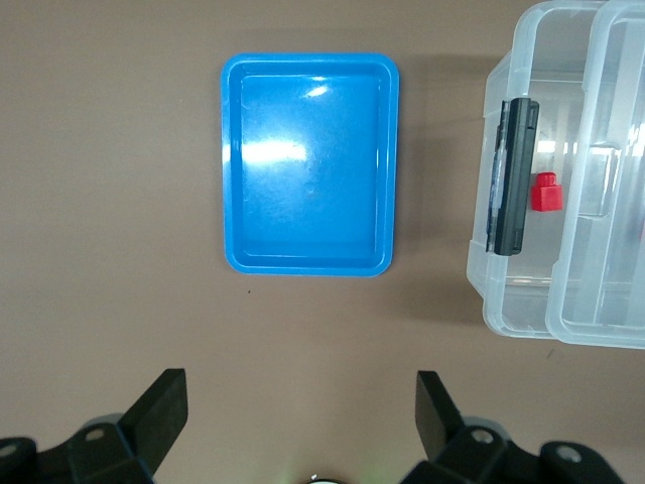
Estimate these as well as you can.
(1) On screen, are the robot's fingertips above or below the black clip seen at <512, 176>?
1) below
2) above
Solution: 1
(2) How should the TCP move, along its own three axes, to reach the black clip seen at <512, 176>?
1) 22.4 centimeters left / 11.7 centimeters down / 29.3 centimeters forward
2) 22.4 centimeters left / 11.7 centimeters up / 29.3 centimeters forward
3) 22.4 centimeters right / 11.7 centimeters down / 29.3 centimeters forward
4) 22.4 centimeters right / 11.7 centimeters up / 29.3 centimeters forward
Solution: 4
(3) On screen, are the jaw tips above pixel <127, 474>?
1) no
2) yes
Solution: 2
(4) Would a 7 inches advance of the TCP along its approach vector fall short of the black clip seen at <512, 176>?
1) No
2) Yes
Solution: 2
